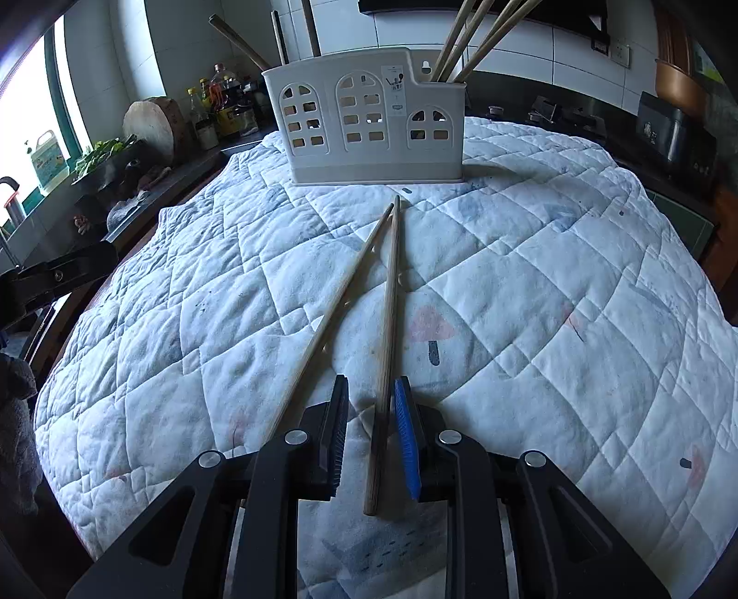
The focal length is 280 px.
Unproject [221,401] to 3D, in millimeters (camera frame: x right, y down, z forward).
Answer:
(-81, 49, 138)

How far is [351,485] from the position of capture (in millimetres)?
105

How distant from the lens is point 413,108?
205 mm

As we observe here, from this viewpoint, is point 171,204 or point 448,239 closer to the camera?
point 448,239

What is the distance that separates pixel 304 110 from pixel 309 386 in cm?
25.2

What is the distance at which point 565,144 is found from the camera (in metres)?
0.353

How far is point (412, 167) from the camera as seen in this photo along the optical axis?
0.832ft

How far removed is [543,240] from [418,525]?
0.696ft

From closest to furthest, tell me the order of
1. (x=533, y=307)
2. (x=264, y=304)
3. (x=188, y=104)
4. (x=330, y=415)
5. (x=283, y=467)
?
(x=283, y=467) < (x=330, y=415) < (x=533, y=307) < (x=264, y=304) < (x=188, y=104)

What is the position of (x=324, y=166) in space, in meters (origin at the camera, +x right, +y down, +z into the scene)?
(-0.045, -0.156, 0.268)

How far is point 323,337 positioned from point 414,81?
227mm

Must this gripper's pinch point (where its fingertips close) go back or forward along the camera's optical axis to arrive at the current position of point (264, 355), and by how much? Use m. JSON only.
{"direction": "forward", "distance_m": 0.025}

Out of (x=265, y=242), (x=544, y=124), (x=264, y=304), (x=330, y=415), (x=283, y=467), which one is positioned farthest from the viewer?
(x=544, y=124)

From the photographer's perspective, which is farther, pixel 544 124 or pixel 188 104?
pixel 188 104

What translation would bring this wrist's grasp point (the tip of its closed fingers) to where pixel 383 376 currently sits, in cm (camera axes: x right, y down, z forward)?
(0.6, -0.7, 0.4)

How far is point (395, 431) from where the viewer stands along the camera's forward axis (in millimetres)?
118

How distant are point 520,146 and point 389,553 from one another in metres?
0.490

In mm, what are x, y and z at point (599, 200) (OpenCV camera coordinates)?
(269, -132, 227)

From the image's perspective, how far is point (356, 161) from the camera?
25.8 centimetres

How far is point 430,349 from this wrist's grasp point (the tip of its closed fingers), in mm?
38

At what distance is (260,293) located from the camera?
0.187 meters

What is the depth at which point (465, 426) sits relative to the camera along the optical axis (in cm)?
11.5

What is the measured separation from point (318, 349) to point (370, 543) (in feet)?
0.331

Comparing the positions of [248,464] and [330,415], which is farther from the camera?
[330,415]

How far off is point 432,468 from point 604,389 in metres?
0.118

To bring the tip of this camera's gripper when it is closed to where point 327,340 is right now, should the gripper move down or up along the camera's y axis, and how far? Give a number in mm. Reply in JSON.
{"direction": "up", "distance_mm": 22}

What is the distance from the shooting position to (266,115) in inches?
32.24
